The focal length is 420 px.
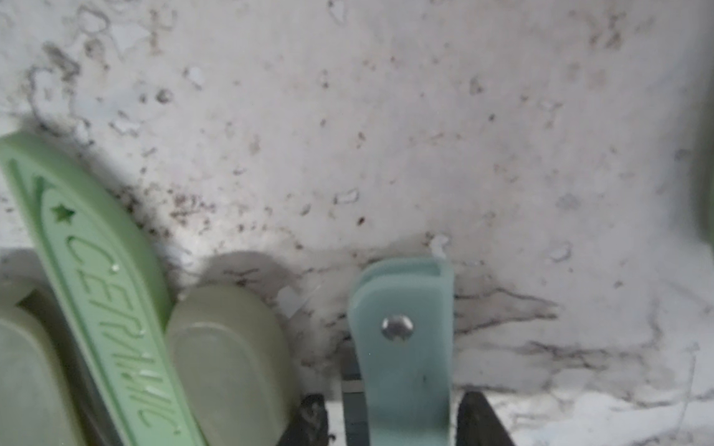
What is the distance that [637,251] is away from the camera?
0.087 meters

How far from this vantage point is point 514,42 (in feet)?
0.230

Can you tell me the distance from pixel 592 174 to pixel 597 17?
0.028 meters

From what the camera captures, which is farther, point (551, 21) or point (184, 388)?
point (184, 388)

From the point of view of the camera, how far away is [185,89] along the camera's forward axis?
0.248 feet

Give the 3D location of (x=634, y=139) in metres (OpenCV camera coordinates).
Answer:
(0.054, -0.015, 0.077)

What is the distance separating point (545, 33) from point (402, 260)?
0.048 meters

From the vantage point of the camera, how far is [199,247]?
9.0cm

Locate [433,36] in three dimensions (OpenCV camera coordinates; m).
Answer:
(0.014, -0.031, 0.070)

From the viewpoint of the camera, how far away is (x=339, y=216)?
0.086 m

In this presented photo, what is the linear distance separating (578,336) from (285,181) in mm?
74

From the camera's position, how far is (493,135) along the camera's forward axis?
7.8cm

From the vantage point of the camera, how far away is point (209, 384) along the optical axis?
0.092 m

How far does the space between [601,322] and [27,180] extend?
0.120 metres

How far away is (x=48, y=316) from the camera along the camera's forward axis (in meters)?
0.095

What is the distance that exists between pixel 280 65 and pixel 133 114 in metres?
0.029

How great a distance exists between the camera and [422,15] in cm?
6.9

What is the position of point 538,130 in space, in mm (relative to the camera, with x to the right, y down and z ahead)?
(35, -17, 77)

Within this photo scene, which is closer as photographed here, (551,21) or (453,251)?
(551,21)

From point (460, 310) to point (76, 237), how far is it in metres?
0.079
